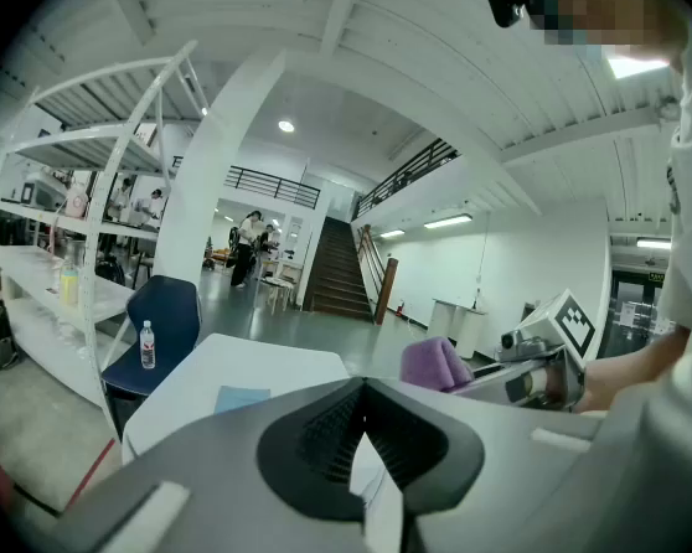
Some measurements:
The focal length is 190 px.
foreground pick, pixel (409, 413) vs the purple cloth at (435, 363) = pixel (409, 413)
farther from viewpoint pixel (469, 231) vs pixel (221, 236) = pixel (221, 236)
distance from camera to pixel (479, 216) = 280 centimetres
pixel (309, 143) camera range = 536 centimetres
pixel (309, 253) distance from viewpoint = 305 centimetres
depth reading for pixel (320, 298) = 325 centimetres
